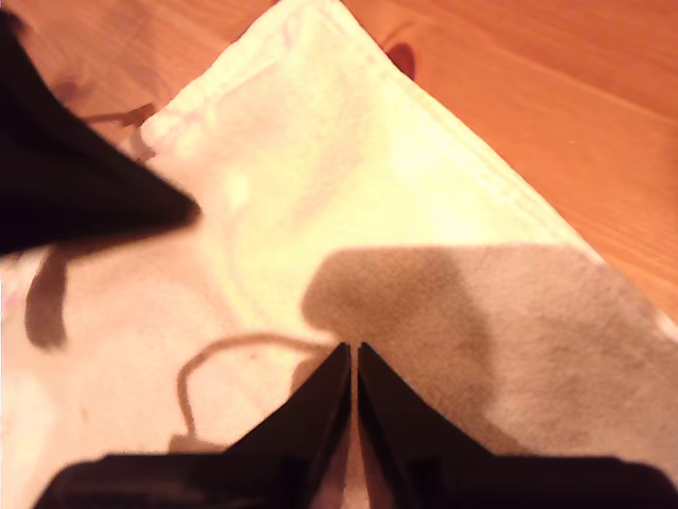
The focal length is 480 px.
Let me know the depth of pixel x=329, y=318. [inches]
6.6 inches

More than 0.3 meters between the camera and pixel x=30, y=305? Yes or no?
no

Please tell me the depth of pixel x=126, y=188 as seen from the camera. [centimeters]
17.2 centimeters

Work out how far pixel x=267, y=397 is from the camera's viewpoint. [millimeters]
168 millimeters

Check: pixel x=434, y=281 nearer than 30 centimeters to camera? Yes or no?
yes

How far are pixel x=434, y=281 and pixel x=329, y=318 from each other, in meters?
0.038 meters

